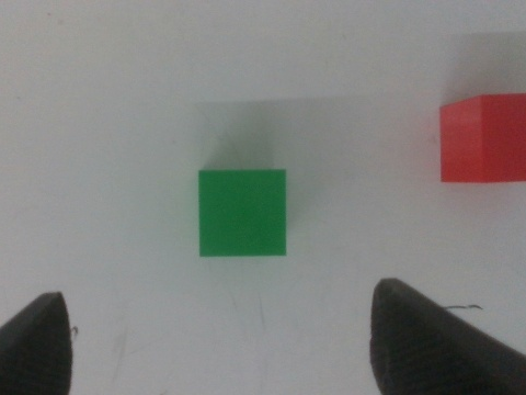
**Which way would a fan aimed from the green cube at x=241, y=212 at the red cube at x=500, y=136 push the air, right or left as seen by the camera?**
right

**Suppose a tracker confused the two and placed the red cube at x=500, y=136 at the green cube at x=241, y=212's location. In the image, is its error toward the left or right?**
left

